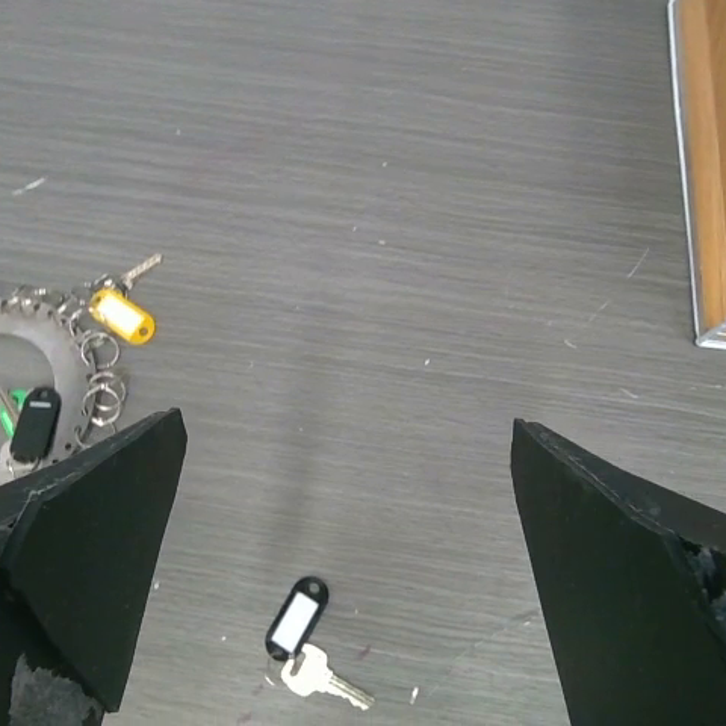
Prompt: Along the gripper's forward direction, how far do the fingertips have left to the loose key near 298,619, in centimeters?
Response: around 2.0 centimeters

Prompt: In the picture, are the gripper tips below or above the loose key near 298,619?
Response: above

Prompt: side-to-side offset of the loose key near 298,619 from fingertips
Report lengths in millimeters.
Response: 29 millimeters to the left

